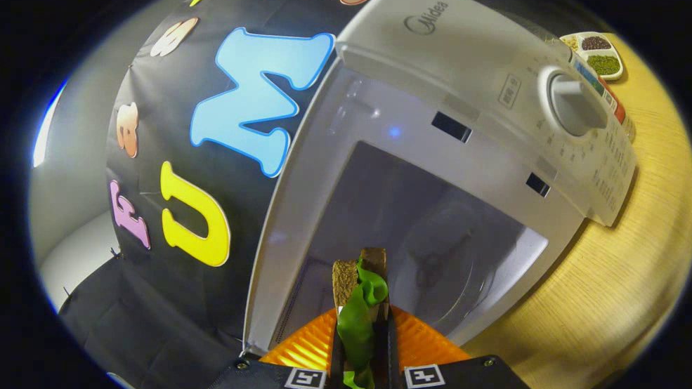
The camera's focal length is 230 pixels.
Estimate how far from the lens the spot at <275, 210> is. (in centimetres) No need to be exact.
13 centimetres
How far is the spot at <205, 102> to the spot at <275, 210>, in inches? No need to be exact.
20 inches
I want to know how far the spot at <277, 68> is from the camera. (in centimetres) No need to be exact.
38 centimetres
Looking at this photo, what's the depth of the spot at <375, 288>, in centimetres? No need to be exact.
11 centimetres
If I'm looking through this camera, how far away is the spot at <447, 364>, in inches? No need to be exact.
2 inches
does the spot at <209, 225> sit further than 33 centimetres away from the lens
yes
